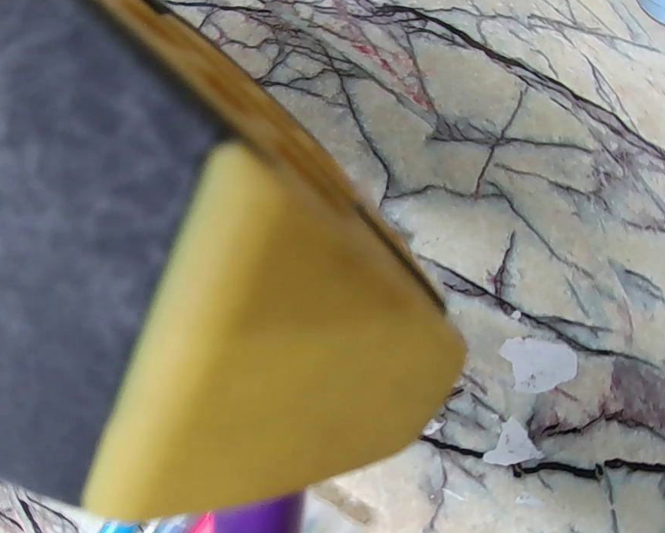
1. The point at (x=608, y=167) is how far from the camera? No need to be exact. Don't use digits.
Nine inches.
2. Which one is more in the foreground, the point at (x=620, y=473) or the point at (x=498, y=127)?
The point at (x=620, y=473).
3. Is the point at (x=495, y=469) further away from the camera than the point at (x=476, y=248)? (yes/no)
No.
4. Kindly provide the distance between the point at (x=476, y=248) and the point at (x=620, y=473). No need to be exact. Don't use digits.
Five inches.
